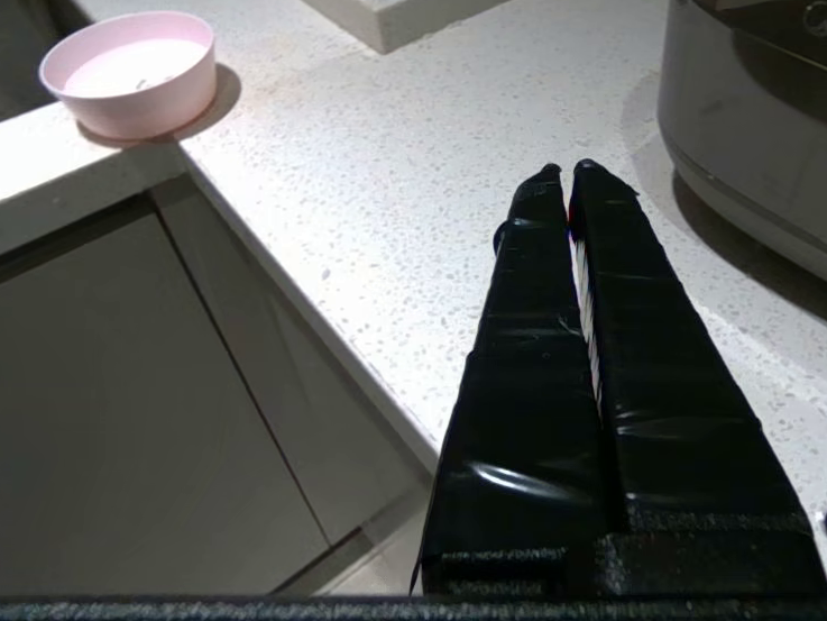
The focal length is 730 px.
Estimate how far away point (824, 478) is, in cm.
31.7
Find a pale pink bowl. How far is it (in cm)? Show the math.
Pixel: (128, 72)
Edge pixels: (51, 90), (215, 63)
Apparent size = sqrt((215 - 51)**2 + (90 - 63)**2) = 166 px
True size ~ 12.0 cm
Depth = focal length * true size / apparent size = 730 * 12.0 / 166 = 52.8 cm
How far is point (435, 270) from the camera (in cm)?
41.5
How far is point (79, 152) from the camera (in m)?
0.50
